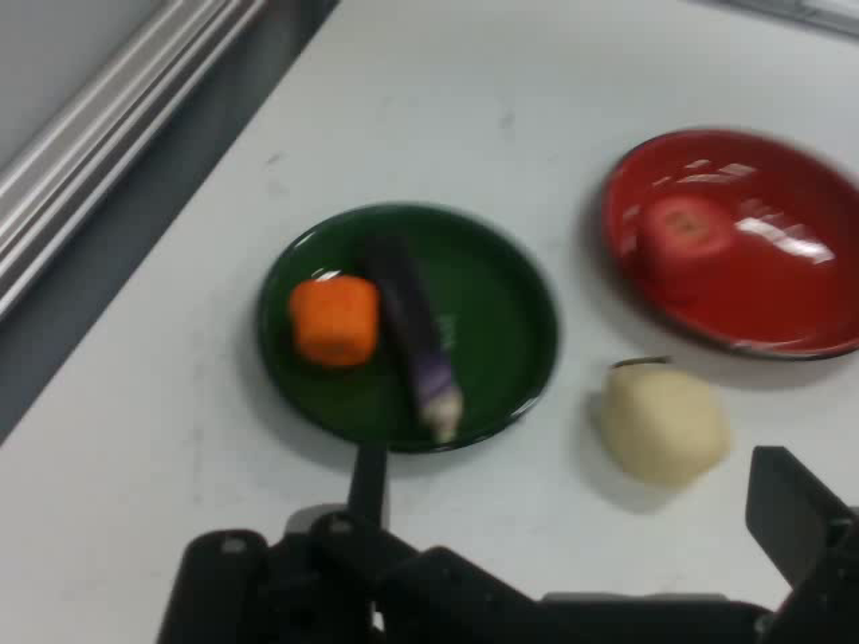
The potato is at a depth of 51.7 centimetres.
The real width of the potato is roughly 8.2 centimetres.
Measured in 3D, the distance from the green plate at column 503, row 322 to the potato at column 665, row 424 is 14.6 centimetres.
